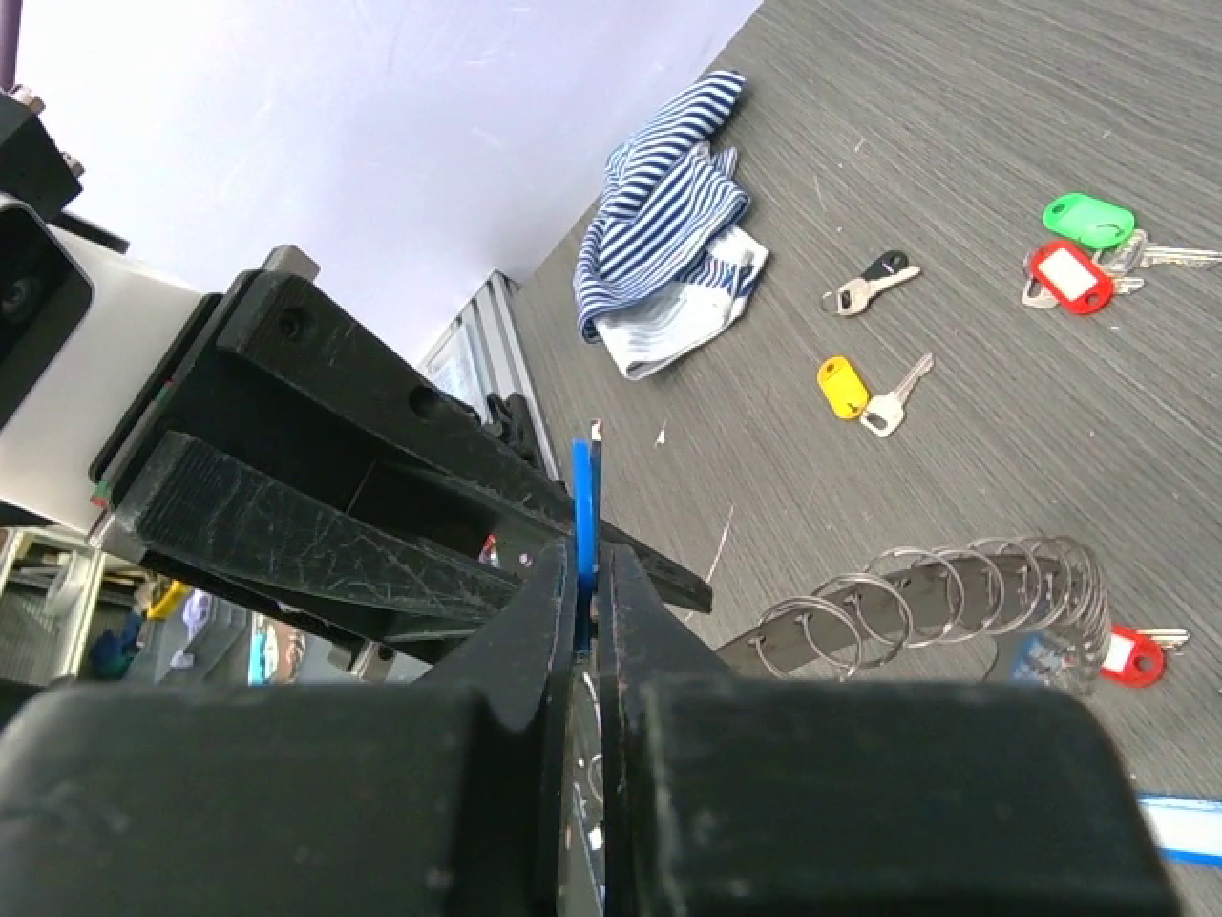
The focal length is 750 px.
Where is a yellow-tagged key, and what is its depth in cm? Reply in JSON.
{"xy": [846, 392], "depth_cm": 44.7}
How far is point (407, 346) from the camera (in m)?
0.910
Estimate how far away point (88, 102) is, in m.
0.644
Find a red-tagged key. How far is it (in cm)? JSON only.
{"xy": [1066, 272], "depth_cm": 37.4}
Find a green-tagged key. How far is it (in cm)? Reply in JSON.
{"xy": [1096, 224], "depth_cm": 37.2}
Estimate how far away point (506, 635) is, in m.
0.095
